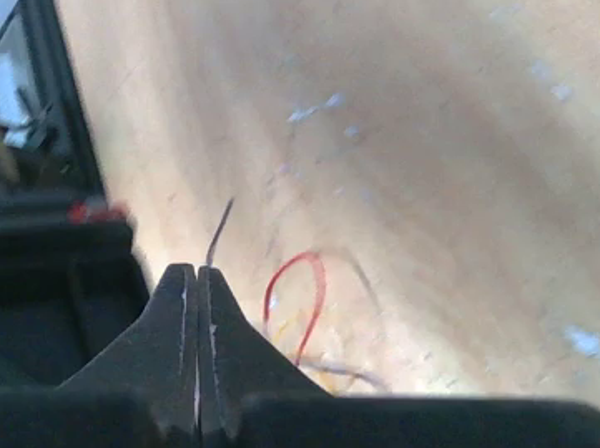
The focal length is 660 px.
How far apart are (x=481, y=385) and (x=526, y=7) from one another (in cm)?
17.4

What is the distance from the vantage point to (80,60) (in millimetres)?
610

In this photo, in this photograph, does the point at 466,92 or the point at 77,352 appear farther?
the point at 466,92

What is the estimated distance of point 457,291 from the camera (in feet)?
1.02

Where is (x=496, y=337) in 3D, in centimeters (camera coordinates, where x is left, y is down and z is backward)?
(-8.4, 4.9, -29.6)

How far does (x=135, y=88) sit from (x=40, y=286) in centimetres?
36.3

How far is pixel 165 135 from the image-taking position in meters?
0.49

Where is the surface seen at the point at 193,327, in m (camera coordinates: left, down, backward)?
(0.017, 0.016, -0.102)

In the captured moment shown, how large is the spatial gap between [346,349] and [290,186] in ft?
0.34

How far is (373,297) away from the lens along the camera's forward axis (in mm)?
341

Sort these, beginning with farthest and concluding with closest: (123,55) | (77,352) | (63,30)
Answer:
1. (63,30)
2. (123,55)
3. (77,352)

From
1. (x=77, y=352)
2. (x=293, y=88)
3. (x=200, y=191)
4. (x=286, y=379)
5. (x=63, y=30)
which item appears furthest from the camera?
(x=63, y=30)

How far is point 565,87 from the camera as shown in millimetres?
295

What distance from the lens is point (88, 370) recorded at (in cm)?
8.4

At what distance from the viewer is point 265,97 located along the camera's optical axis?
16.63 inches

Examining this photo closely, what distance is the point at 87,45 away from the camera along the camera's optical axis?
0.61 meters

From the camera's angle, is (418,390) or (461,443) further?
(418,390)

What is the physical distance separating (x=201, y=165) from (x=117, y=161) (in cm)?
11.4

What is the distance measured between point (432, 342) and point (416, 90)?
0.13 meters

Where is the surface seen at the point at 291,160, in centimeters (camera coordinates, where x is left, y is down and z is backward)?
(0.6, -3.9, -39.6)

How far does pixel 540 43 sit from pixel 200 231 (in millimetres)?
238

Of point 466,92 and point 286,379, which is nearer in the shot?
point 286,379

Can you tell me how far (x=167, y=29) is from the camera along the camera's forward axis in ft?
1.69
